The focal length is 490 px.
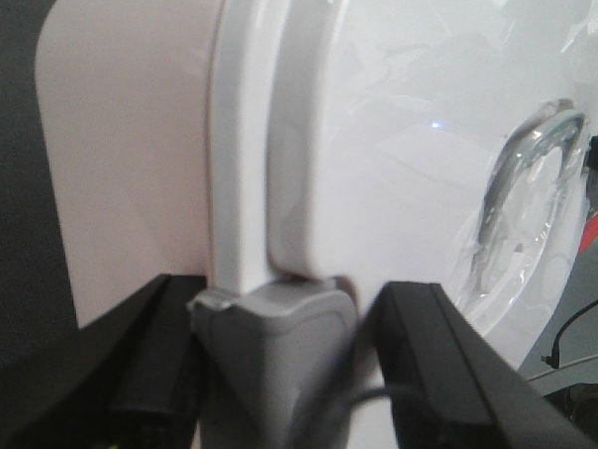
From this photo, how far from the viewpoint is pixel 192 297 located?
0.098m

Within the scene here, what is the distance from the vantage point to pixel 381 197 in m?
0.115

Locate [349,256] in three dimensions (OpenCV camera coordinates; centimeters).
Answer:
(1.1, 0.7, 10.5)

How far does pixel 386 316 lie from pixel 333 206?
2.7 centimetres

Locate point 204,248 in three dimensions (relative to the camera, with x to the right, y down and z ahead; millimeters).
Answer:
(-19, 5, 96)

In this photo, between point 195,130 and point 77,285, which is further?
point 77,285

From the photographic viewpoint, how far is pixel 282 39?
82 mm

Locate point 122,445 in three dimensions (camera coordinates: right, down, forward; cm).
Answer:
(-2.7, 3.4, 7.6)

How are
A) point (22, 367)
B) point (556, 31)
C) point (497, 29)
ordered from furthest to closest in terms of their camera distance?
point (556, 31), point (497, 29), point (22, 367)

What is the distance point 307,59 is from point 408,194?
0.061 m

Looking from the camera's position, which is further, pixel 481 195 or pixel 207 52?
pixel 481 195

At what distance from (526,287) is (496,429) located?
24.1 cm

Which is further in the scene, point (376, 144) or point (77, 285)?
point (77, 285)

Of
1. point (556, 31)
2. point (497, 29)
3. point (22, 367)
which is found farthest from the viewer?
point (556, 31)

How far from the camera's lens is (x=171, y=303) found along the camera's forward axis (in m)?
0.096

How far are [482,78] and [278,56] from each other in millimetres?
84

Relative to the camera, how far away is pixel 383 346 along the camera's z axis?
0.348 ft

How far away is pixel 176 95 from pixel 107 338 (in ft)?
0.142

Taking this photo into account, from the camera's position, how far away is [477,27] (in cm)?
12.6

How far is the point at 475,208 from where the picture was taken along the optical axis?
173mm

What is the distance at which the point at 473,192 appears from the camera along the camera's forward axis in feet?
0.543

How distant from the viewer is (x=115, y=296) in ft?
0.428
